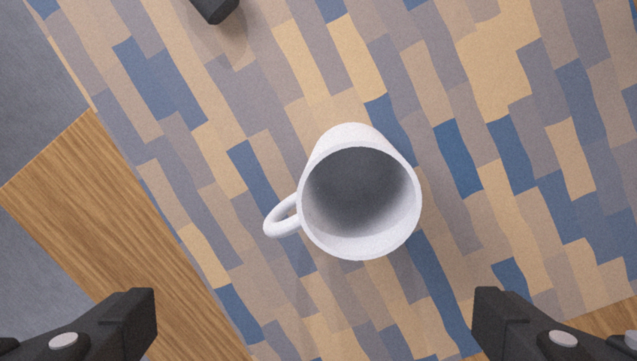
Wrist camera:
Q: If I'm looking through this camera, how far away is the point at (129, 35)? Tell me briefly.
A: 11.3in, roughly.
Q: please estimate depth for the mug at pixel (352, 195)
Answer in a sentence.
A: Its depth is about 12.0in.
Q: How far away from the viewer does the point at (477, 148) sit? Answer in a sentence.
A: It's 11.5in away.
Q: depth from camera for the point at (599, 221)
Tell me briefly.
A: Maybe 11.9in.
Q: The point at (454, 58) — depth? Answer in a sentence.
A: It's about 10.9in away.
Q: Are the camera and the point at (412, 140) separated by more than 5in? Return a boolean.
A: True
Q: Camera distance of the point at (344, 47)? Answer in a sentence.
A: The point at (344, 47) sits about 11.0in away.
